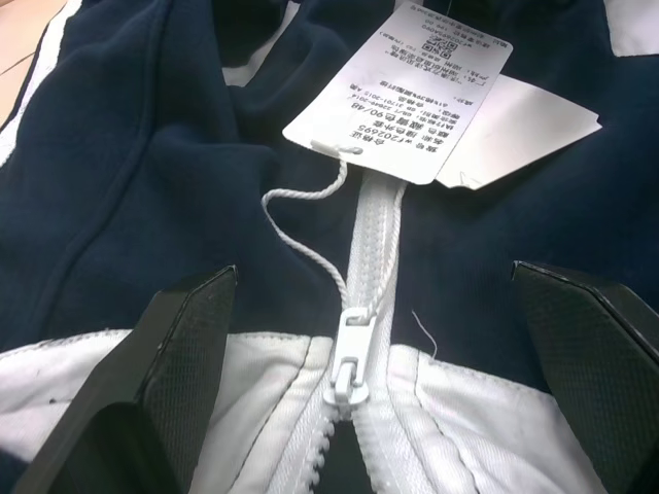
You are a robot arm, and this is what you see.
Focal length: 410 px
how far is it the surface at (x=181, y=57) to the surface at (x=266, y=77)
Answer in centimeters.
3.1

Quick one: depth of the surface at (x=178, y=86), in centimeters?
11.9

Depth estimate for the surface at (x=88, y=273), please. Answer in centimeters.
9.5

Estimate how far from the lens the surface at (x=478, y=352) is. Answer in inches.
3.8

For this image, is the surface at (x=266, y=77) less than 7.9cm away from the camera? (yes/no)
no

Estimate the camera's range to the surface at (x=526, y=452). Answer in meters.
0.078

